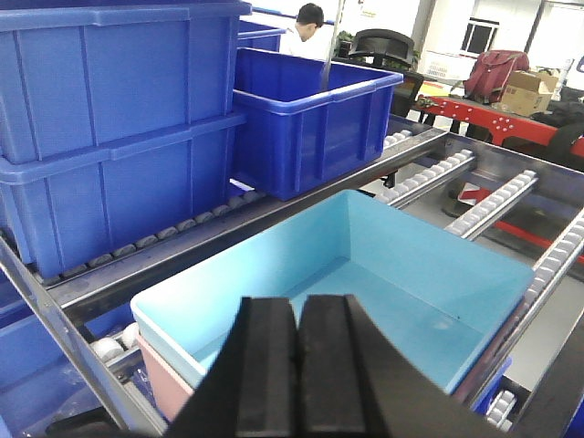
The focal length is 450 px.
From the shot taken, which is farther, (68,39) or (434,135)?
(434,135)

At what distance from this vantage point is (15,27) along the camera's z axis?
0.43 metres

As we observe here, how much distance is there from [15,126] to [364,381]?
20.07 inches

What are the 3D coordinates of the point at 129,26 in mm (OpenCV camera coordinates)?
(-183, -200, 515)

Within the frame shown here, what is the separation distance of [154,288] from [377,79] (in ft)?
1.98

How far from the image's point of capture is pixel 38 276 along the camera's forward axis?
57.5cm

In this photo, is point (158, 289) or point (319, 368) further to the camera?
point (158, 289)

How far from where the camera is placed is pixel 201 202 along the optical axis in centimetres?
74.3

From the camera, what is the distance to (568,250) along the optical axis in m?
0.76

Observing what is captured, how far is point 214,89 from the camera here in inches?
25.91

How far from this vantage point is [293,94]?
3.512 ft

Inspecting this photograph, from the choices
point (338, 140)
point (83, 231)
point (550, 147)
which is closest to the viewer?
point (83, 231)

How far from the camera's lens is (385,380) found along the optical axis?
0.260 ft

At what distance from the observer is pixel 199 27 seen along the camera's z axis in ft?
1.92

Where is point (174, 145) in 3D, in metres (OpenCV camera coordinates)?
(-0.165, -0.082, 0.643)

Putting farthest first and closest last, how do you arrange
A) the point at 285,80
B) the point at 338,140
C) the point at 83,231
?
1. the point at 285,80
2. the point at 338,140
3. the point at 83,231

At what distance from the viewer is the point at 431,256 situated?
543mm

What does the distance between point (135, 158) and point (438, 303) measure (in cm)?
42.9

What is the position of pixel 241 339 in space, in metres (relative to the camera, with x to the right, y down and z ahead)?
(-0.011, 0.029, 0.097)

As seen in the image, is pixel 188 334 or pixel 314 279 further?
pixel 314 279

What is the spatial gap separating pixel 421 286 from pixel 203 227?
13.36 inches

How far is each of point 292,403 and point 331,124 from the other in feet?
2.42

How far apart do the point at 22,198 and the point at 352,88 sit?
53.2 cm
